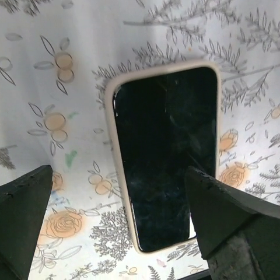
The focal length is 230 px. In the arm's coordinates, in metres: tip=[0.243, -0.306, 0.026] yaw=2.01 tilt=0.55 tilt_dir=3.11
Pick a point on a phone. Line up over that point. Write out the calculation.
Phone: pixel (165, 157)
Where the gripper would land: (111, 161)
Gap right in the image ≈ 0.037 m
Gap up in the image ≈ 0.005 m
Image right, in the arm's axes = (cos(yaw), sin(yaw)) = (cos(2.01), sin(2.01)) = (-0.425, 0.905)
Image up, in the arm's axes = (-sin(yaw), cos(yaw)) = (-0.905, -0.425)
Move = gap right * image right + gap up * image up = 0.037 * (-0.425, 0.905) + 0.005 * (-0.905, -0.425) = (-0.020, 0.031) m
Target = tip + move = (0.243, -0.306) + (-0.020, 0.031) = (0.223, -0.275) m
Length of the move = sqrt((-0.020)^2 + 0.031^2) = 0.037 m
Lined up before moving (within 0.02 m)? 0.037 >= 0.02, so no
